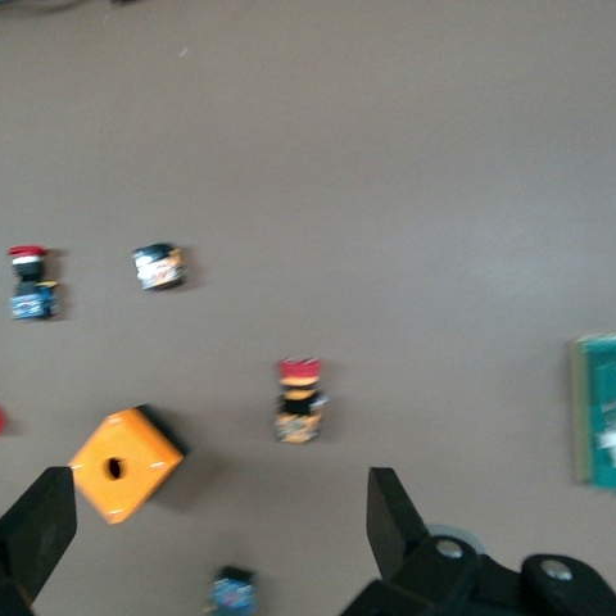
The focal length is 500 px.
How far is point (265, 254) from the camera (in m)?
0.491
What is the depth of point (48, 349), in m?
0.554
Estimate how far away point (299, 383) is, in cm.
45.0
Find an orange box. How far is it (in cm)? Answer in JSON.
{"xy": [121, 463], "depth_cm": 47.0}
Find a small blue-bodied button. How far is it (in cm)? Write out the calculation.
Location: (235, 594)
Edges: (211, 590), (256, 590)
Size in pixels = 256 - 211 = 45 px
True size: about 4.3 cm
Depth = focal length * true size / size in pixels = 500 * 4.3 / 45 = 47.8 cm
